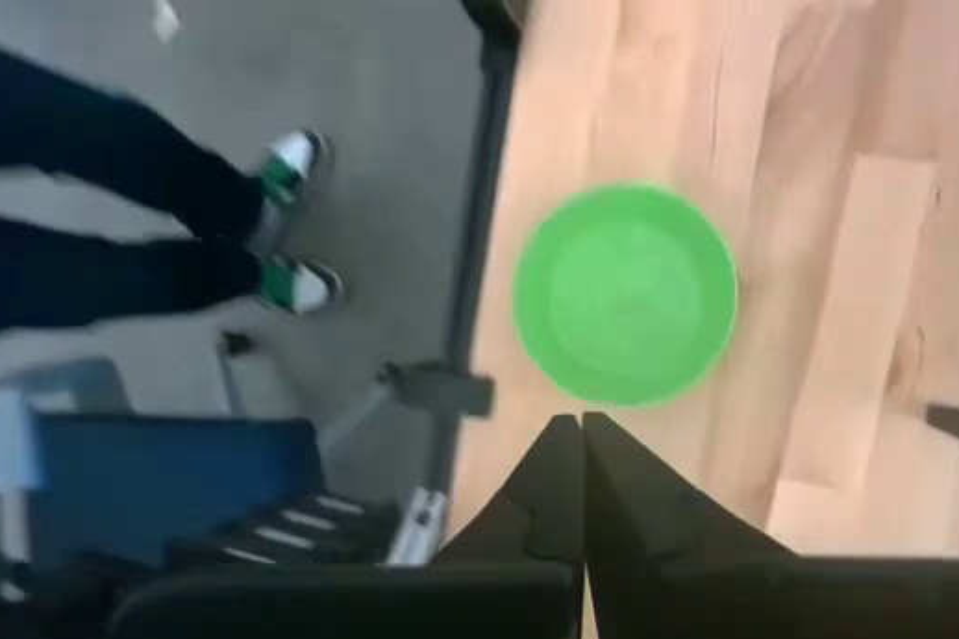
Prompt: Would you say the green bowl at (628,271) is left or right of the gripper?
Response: right

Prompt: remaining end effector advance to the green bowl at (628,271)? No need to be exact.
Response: 26 centimetres

